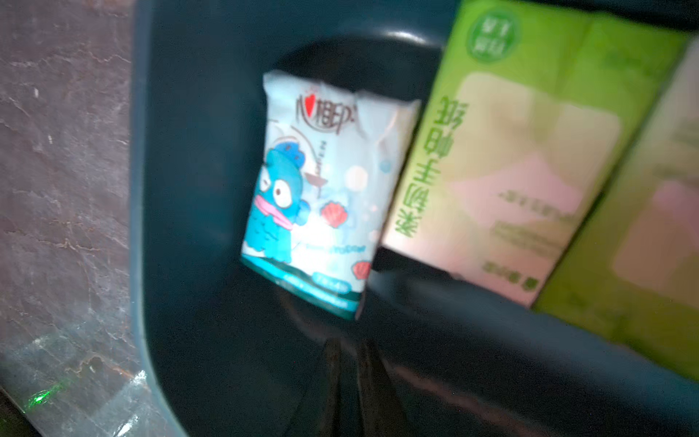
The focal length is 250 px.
Q: Compute the displacement from the fingertips to the green packet near column 547, row 84 in the end-effector frame.
A) 51mm to the left / 87mm down / 8mm forward
B) 51mm to the right / 87mm up / 8mm forward
C) 51mm to the left / 87mm up / 8mm forward
D) 51mm to the right / 87mm down / 8mm forward
A: B)
